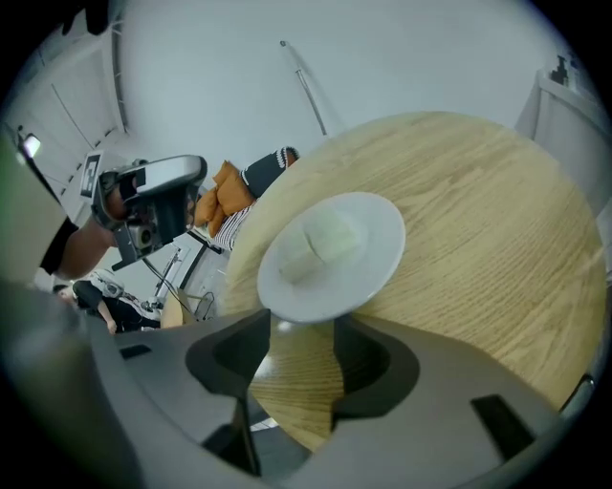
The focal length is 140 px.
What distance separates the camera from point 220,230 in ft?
4.372

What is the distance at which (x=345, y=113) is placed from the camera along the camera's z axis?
21.44 inches

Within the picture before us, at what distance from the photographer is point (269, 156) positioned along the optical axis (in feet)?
3.073

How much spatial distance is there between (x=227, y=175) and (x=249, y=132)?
20.45 inches

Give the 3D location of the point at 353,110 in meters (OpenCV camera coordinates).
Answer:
(0.218, -0.614, 0.519)

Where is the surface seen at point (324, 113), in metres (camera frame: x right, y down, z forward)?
(0.091, -0.645, 0.581)

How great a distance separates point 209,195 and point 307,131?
117.7 centimetres

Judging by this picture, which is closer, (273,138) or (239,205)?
(273,138)

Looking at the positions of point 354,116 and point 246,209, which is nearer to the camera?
point 354,116

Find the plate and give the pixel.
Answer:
[329, 254]

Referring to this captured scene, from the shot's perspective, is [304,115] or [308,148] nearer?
[304,115]

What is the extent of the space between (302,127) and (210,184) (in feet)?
5.077

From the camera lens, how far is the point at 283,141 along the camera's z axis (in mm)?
820

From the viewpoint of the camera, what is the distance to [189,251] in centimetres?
241.0

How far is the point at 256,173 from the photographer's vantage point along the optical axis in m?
1.083

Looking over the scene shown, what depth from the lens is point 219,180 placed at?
1.236m

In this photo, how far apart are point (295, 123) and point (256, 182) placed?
608 millimetres

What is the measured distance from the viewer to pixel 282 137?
78.9 cm
